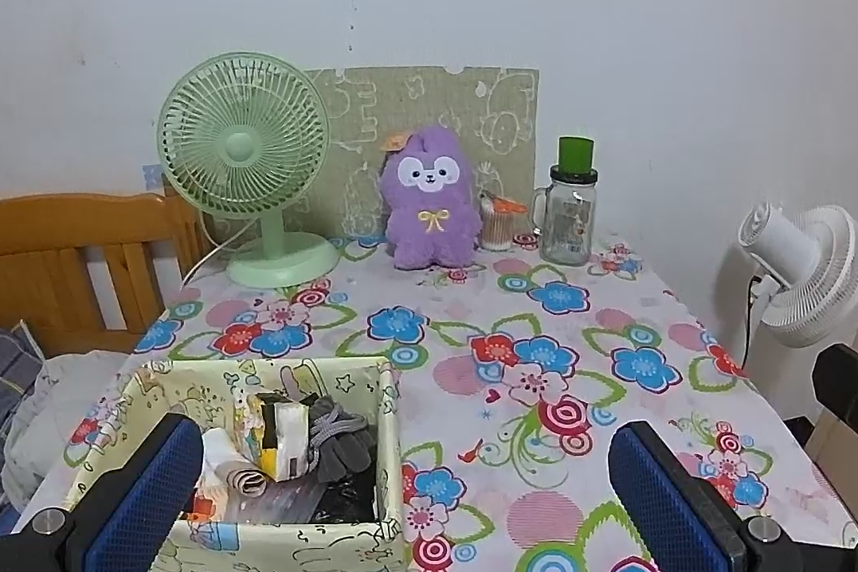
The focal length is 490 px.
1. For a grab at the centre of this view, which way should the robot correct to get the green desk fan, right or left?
left
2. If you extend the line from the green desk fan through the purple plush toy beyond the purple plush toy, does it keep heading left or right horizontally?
right
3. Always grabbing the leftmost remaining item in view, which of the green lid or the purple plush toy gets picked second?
the green lid
